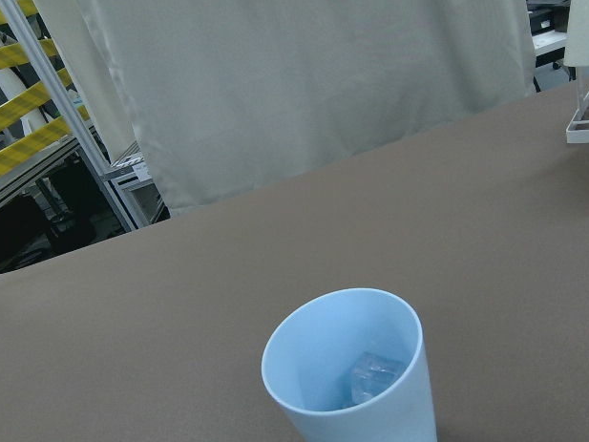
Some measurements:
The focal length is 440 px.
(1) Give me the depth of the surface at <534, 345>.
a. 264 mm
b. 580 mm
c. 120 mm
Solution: a
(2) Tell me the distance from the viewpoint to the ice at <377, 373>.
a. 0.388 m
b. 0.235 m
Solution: b
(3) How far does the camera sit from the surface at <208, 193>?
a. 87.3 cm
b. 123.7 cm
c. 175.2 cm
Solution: b
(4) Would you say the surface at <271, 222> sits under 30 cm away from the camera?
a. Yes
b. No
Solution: b
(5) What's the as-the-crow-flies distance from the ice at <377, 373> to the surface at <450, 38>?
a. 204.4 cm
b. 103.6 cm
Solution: b
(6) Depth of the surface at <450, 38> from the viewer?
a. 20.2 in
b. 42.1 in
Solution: b
